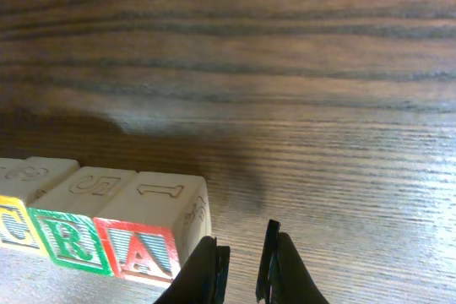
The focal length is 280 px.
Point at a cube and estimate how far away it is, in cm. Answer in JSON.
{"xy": [153, 223], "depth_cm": 8.7}
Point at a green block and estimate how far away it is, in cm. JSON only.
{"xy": [66, 229], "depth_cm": 9.8}
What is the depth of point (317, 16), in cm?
7.5
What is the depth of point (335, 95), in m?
0.08
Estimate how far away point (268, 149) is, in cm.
9.6
